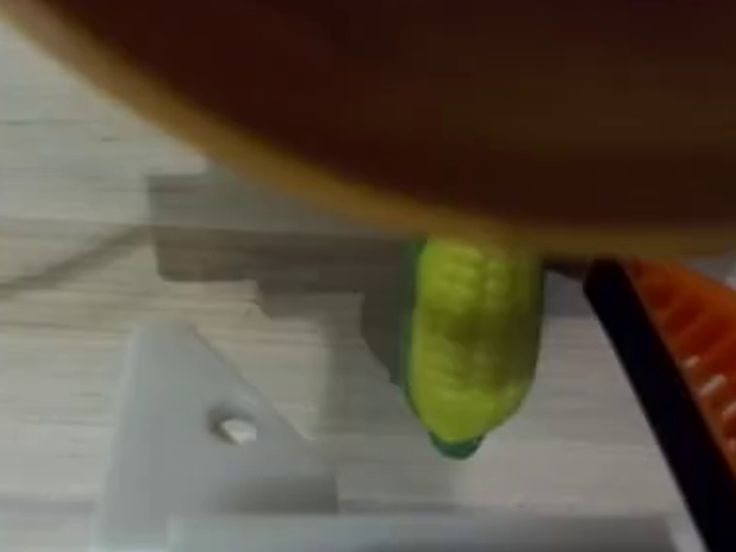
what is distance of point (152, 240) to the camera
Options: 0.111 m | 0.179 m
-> 0.179 m
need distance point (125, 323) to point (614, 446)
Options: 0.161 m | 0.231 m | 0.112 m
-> 0.161 m
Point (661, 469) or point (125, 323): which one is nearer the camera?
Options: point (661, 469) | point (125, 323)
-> point (125, 323)
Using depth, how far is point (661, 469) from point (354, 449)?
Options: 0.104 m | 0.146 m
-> 0.104 m
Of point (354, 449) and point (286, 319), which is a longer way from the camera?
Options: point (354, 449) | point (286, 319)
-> point (354, 449)
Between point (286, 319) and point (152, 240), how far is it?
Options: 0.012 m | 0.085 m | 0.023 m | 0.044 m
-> 0.044 m
